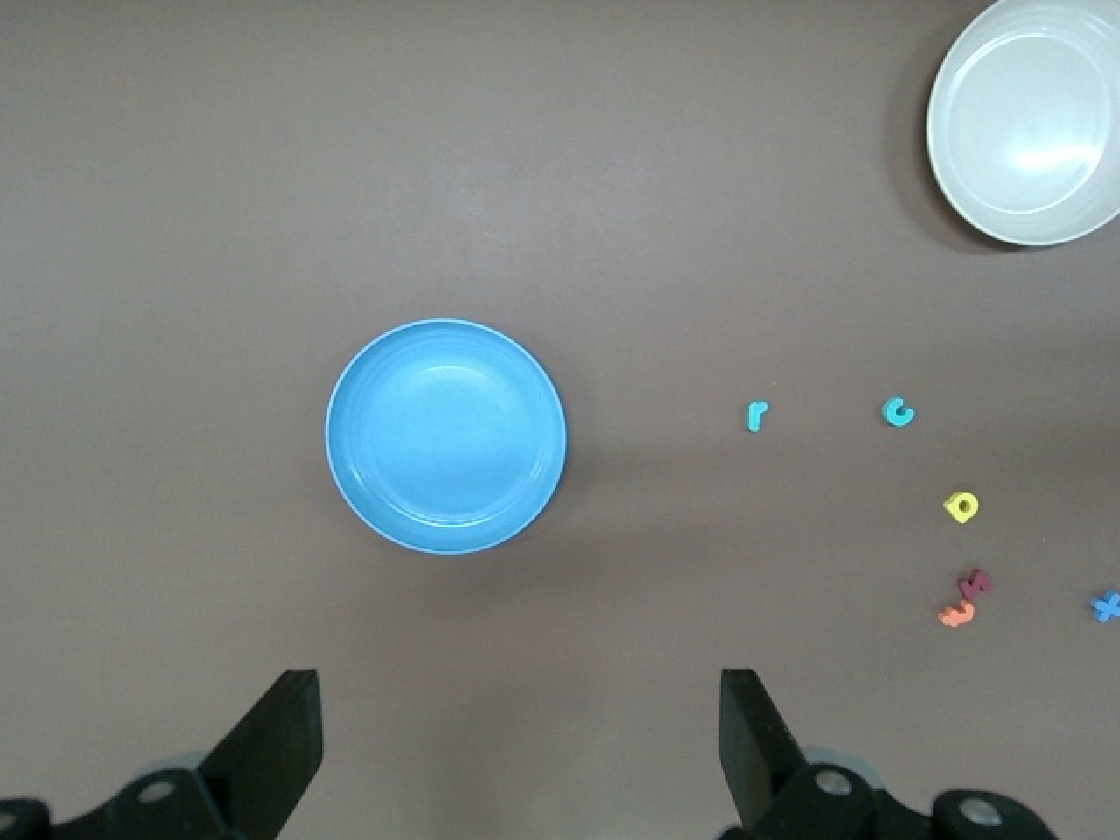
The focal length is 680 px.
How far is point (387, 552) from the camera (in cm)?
59.7
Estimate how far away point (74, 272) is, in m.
0.55
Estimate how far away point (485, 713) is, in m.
0.62
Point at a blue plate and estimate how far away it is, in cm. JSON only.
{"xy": [447, 436], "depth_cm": 57.5}
